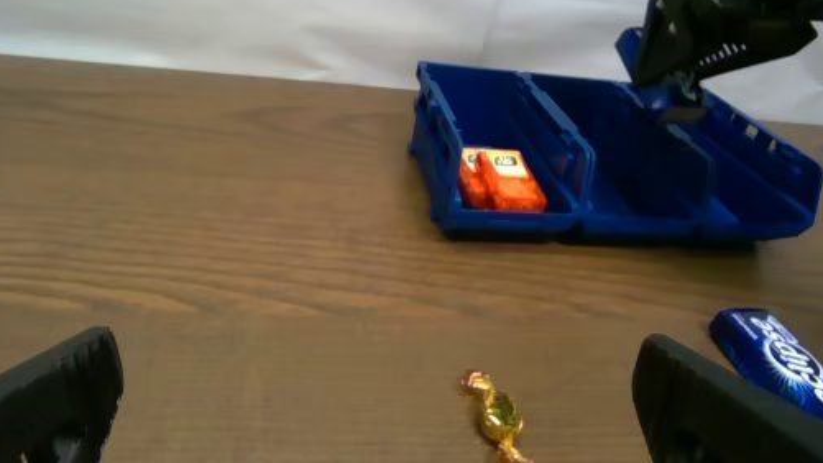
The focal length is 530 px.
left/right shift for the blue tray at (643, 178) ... 210 millimetres to the right
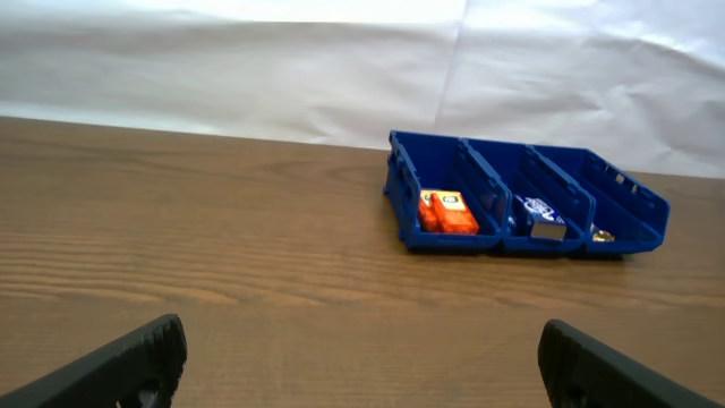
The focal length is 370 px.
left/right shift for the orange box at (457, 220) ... 90 millimetres to the right
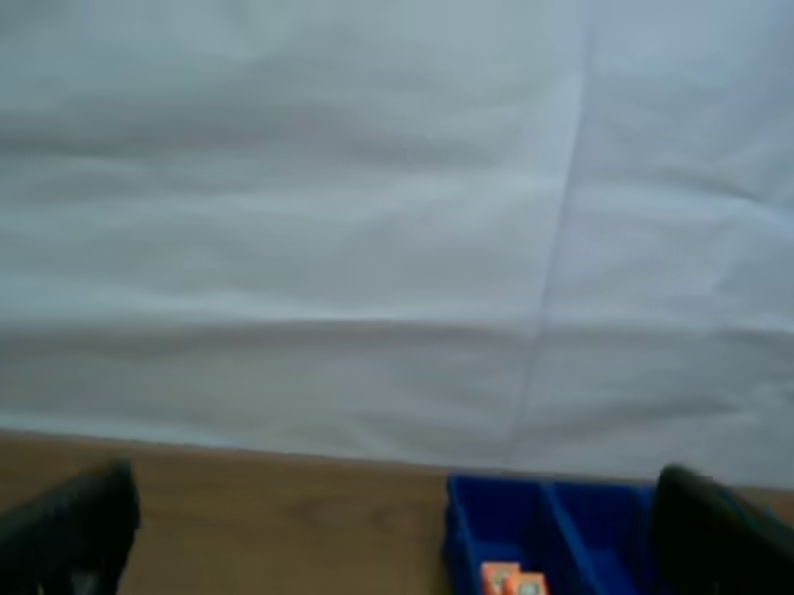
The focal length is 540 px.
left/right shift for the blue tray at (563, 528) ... 138 millimetres to the right
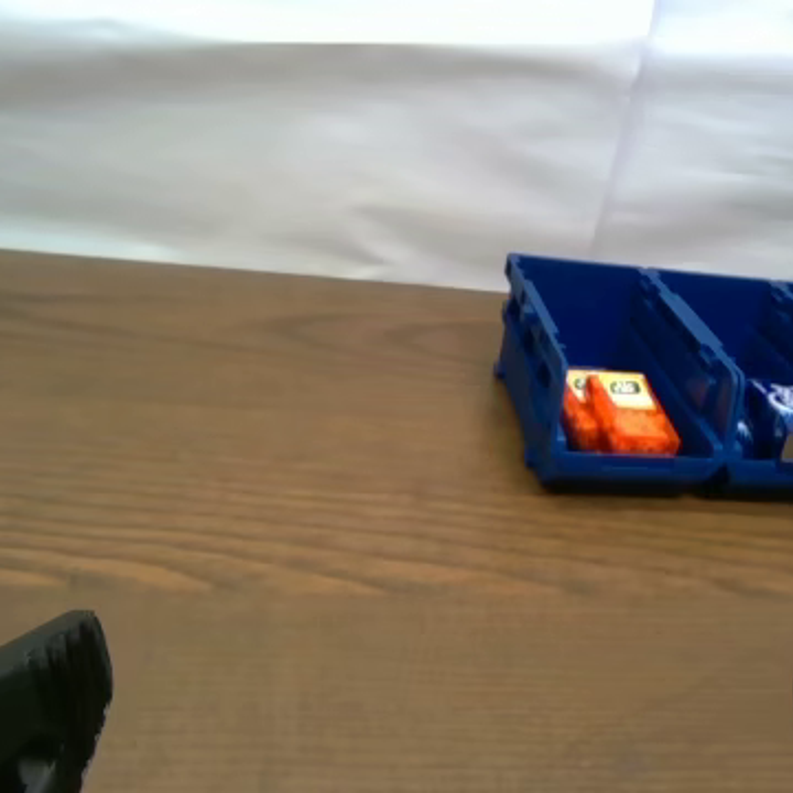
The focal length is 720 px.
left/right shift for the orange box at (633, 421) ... 88 millimetres to the right
